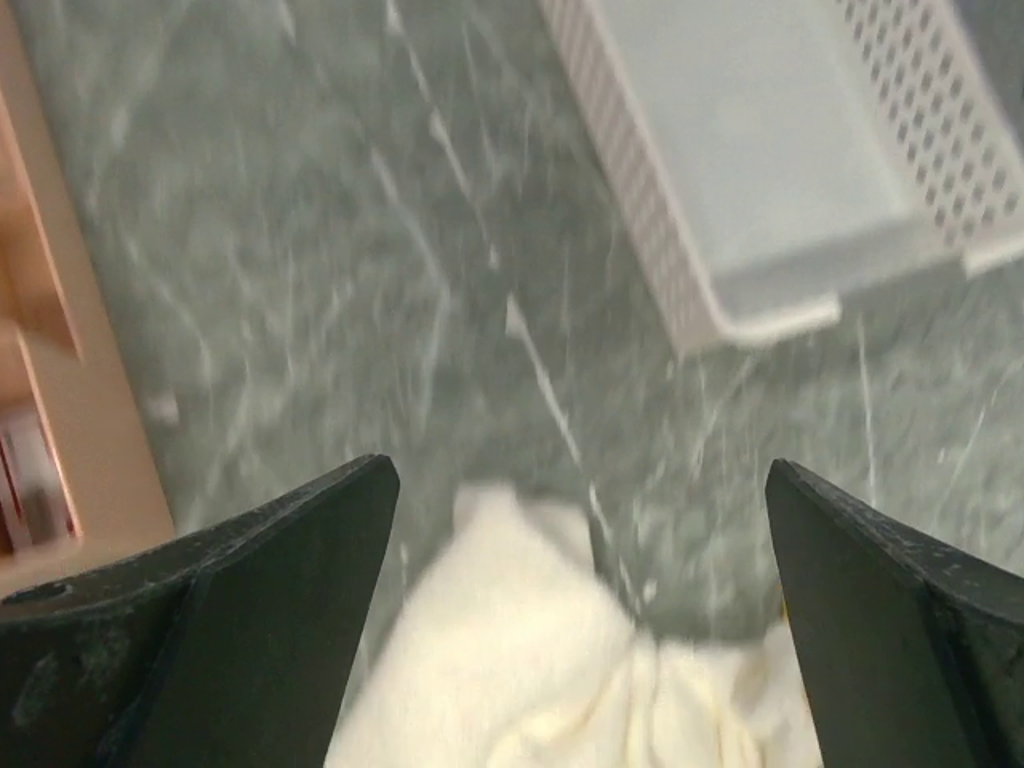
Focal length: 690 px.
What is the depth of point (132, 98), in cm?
36.1
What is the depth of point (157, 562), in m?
0.09
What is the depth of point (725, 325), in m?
0.32
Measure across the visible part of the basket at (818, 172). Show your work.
Real size ≈ 22.0 cm
Opposite edges: (615, 191), (975, 55)
Size in pixels = √((975 - 615)² + (191 - 55)²) = 385 px
